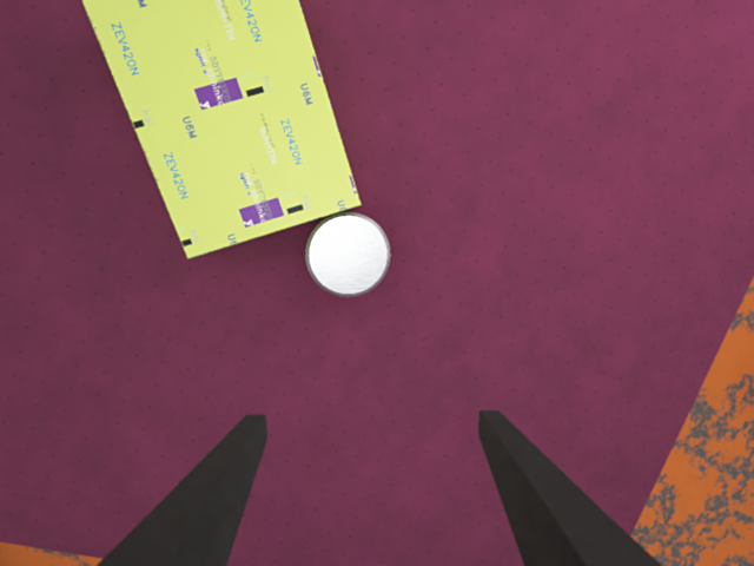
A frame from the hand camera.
1. What is the depth value of the box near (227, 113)?
a. 85.5 centimetres
b. 34.4 centimetres
c. 134.7 centimetres
d. 54.2 centimetres
b.
2. If I'm looking through this camera, how far away is the can?
a. 88.8 centimetres
b. 59.2 centimetres
c. 39.5 centimetres
d. 133.3 centimetres
c.
3. Operator question: is the can to the gripper's left in this view?
a. Yes
b. No
a.
4. Would the gripper have to move left or right to meet pixel (226, 71)?
a. right
b. left
b.
5. the move, not forward, that aims the claw at the box?
a. 12.3 centimetres to the left; 14.2 centimetres down
b. 12.3 centimetres to the right; 14.2 centimetres up
c. 12.3 centimetres to the right; 14.2 centimetres down
d. 12.3 centimetres to the left; 14.2 centimetres up
d.
6. How far in the gripper's pointing direction does pixel (226, 71) lie beyond the fingertips?
a. 25.0 centimetres
b. 7.2 centimetres
c. 13.4 centimetres
d. 3.9 centimetres
a.
7. do i go right to grab pixel (116, 94)?
a. No
b. Yes
a.
